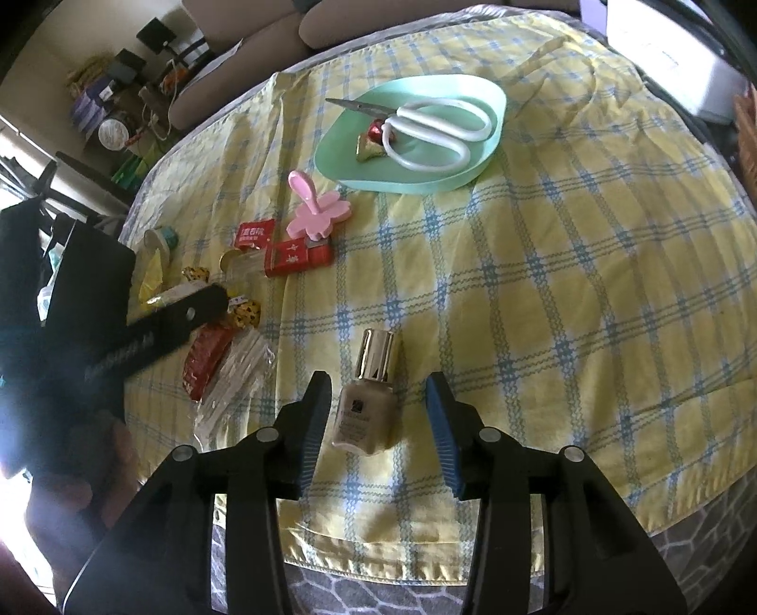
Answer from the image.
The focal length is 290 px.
Width across the small makeup bottle, please. Answer in a sentence.
I'd estimate 2.5 cm.
What's the distance from my viewpoint to the green plate? Answer in a sentence.
The green plate sits about 19.3 cm away.
What's the range from the camera to the small makeup bottle? Answer in a sentence.
I'd say 12.3 cm.
